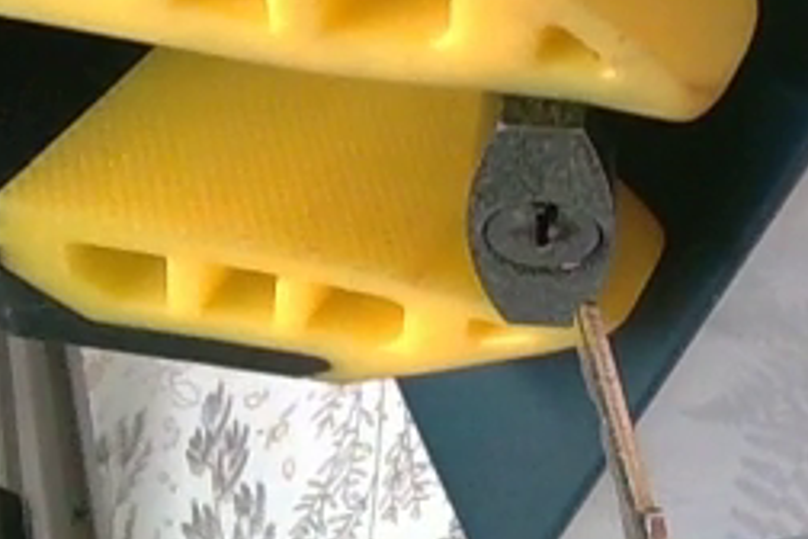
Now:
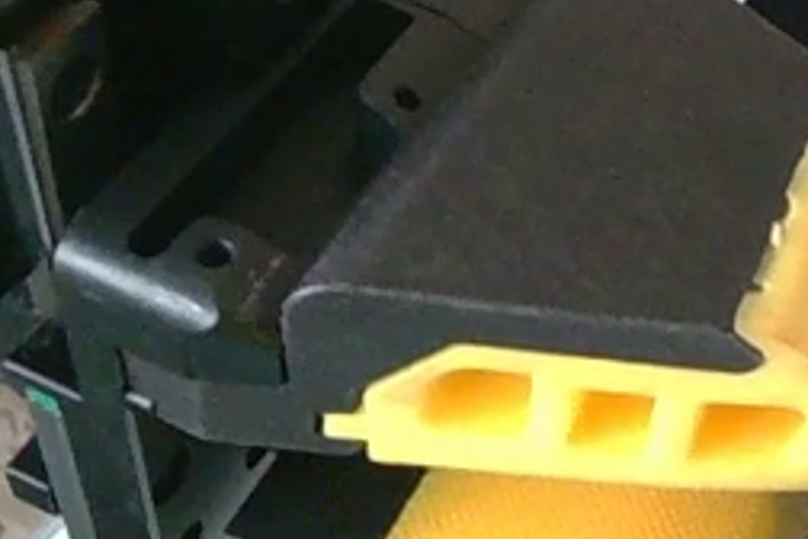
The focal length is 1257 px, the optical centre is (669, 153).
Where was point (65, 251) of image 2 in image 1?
out of view
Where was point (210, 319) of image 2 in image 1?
out of view
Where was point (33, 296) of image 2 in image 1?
out of view
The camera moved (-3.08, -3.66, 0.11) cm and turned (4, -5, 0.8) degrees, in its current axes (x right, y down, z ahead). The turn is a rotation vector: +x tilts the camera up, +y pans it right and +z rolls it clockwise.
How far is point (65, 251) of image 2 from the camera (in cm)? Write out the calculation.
Same point in image 1: out of view, so can't triangulate
Depth ~ 10.4 cm
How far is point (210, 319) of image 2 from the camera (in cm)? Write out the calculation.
Same point in image 1: out of view, so can't triangulate
Depth ~ 10.2 cm
